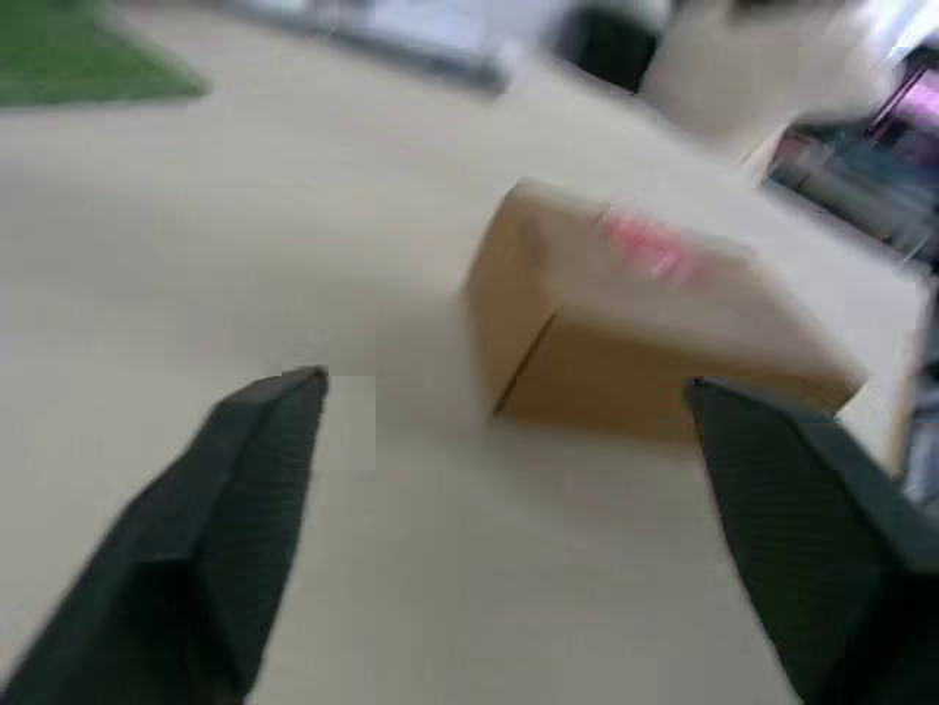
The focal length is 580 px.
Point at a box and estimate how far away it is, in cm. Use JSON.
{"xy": [592, 344], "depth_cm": 19.1}
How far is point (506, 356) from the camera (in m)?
0.201
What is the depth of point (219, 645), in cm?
6.2
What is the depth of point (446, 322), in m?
0.227
